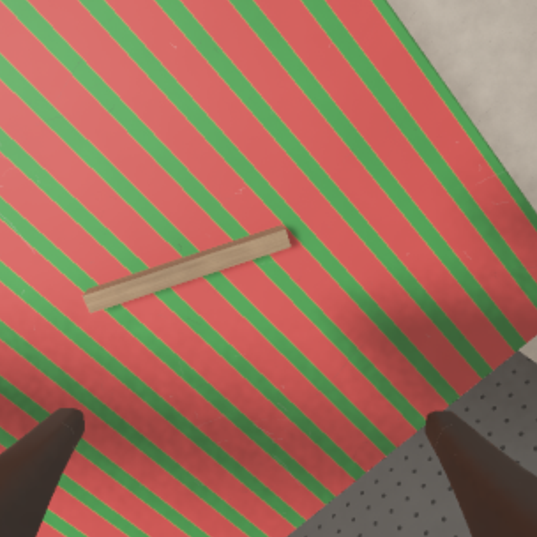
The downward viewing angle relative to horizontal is 72 deg.
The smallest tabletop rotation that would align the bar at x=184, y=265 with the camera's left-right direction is 17 deg.
